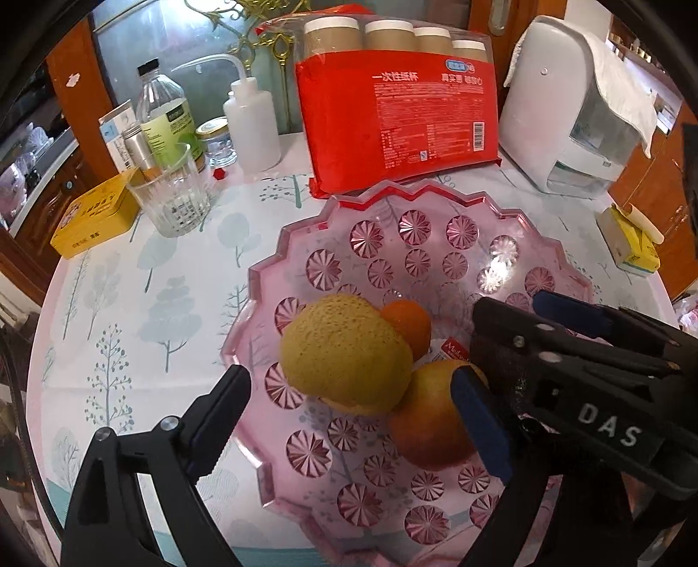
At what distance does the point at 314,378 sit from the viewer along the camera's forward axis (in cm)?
11.8

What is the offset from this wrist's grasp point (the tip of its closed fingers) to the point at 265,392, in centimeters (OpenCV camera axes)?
(-4.4, 1.8, 0.6)

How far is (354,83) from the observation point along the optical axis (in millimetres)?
192

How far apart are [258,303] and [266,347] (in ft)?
0.09

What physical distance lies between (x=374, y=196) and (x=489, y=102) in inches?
9.98

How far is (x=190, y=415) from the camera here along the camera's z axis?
0.07 meters

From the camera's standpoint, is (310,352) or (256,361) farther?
(256,361)

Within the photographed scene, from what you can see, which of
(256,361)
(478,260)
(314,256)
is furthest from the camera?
(478,260)

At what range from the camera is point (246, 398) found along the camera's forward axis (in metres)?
0.10

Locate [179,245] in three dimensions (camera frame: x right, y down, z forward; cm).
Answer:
(-19.2, -5.8, 26.1)

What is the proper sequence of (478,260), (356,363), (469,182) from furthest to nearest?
(469,182)
(478,260)
(356,363)

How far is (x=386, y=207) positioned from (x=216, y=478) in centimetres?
25.4

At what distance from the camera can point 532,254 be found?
0.19 meters

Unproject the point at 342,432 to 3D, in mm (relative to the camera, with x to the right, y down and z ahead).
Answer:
(-3, 87, 156)

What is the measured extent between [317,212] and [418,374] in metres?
0.20

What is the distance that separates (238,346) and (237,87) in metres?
0.29

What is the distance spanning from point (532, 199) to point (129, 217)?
23.17 inches

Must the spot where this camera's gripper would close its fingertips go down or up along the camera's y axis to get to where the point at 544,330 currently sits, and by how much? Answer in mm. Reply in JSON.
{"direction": "up", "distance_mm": 21}

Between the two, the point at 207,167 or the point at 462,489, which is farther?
the point at 207,167

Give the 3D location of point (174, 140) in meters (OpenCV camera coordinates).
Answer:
(-0.231, -0.207, 0.257)

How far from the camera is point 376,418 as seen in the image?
0.17 metres

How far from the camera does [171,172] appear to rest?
20.7 cm

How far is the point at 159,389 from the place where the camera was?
0.602 ft

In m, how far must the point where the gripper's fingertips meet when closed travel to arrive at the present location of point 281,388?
0.04

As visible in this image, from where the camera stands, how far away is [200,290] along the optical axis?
0.23 meters

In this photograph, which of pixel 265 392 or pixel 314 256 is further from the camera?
pixel 314 256

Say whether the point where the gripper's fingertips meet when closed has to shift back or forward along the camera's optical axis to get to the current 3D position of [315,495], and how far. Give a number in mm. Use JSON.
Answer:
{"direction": "back", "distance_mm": 21}
